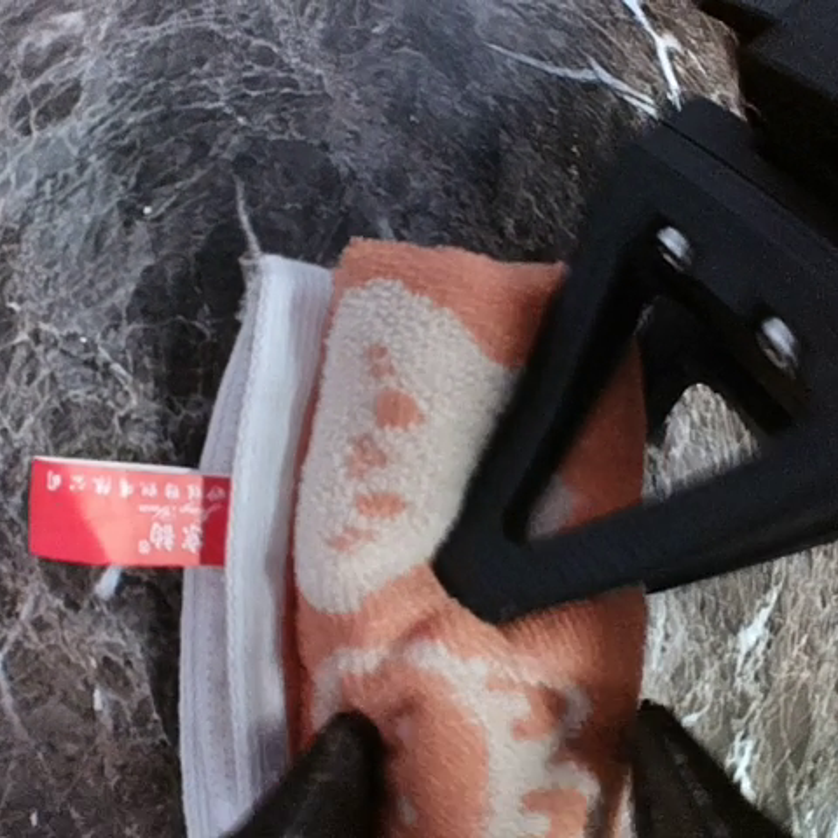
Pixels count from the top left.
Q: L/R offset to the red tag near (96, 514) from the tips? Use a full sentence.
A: The TCP must translate sideways to align with the red tag near (96, 514), by 6.4 centimeters to the left.
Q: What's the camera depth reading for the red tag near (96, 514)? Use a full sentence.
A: By my estimate, the red tag near (96, 514) is 7.9 centimeters from the camera.
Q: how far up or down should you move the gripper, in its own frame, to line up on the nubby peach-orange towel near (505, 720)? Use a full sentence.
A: According to the wrist camera, the nubby peach-orange towel near (505, 720) sits relative to the claw's center line at 1.8 centimeters up.
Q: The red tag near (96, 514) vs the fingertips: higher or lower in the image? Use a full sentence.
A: The red tag near (96, 514) is higher in the image.
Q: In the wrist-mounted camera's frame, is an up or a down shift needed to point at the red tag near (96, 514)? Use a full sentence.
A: As shown by the wrist cam, the gripper reaches the red tag near (96, 514) in aim by moving up.
